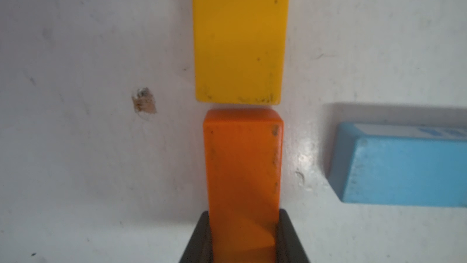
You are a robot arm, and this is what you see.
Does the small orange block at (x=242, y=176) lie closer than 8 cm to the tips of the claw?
yes
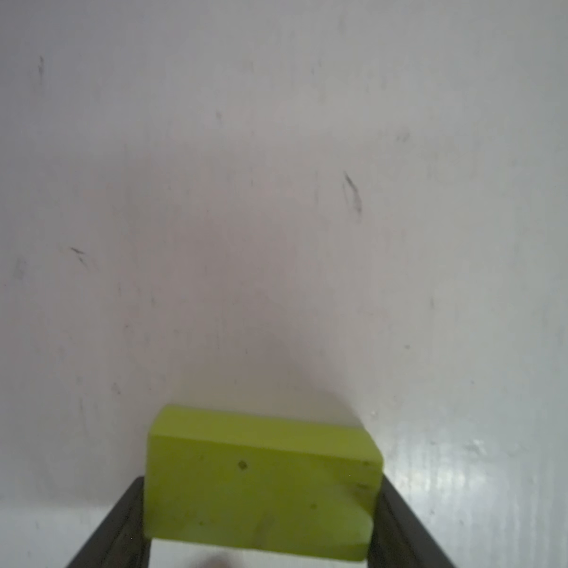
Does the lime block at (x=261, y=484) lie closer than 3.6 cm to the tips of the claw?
yes
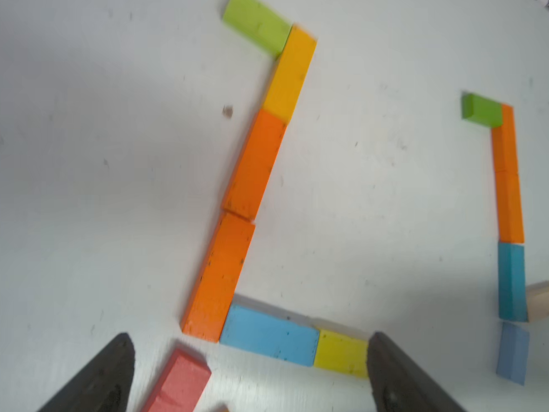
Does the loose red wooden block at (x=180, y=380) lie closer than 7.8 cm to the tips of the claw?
no
